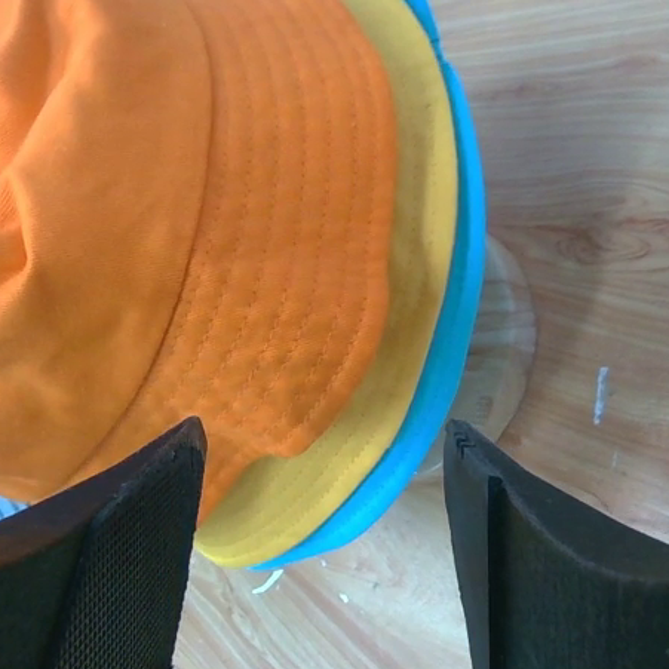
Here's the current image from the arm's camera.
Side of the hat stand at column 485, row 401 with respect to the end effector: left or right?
right

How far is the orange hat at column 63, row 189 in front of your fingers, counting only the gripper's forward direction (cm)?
4.4 centimetres

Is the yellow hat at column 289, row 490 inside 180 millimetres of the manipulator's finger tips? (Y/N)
Y

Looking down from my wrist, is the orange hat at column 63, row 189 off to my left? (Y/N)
Y

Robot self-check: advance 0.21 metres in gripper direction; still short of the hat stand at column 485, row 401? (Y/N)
N

